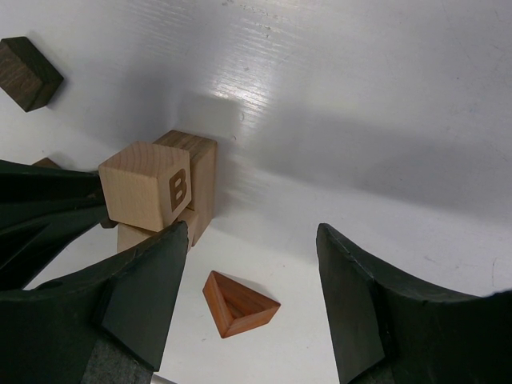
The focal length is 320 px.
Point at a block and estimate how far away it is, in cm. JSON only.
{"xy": [30, 80], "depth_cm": 17.7}
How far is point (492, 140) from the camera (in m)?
0.143
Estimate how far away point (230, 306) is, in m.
0.224
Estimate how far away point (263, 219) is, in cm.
20.2
